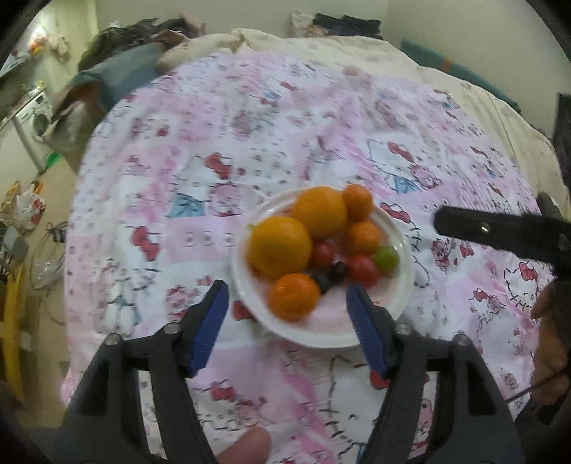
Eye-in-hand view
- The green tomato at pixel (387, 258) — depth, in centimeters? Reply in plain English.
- The camera sees the green tomato at pixel (387, 258) at a depth of 21.8 centimeters.
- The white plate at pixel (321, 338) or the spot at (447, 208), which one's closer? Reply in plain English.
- Of the spot at (447, 208) and the white plate at pixel (321, 338), nearest the camera position is the spot at (447, 208).
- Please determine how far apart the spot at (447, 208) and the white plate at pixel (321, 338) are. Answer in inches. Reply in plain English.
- Going straight from the spot at (447, 208) to the white plate at pixel (321, 338) covers 5.6 inches.
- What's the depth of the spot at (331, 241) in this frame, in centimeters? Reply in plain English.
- Relative to the camera, the spot at (331, 241) sits at a depth of 26.0 centimeters.
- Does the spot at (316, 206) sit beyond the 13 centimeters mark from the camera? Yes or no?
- yes
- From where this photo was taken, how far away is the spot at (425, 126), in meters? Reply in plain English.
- Measured from the camera, the spot at (425, 126) is 0.394 meters away.
